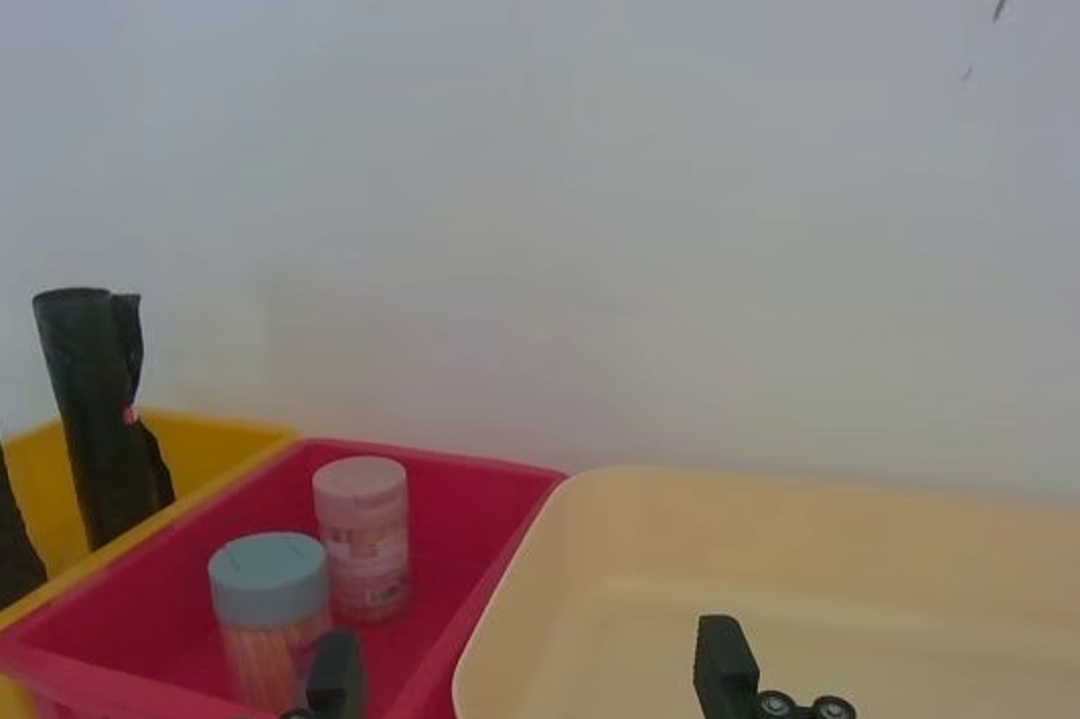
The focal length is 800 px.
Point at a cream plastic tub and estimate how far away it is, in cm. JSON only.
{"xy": [977, 624], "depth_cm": 41.0}
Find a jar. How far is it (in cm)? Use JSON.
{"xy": [361, 493], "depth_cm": 40.0}
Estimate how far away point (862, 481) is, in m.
0.461
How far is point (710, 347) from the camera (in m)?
0.462
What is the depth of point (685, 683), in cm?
38.9
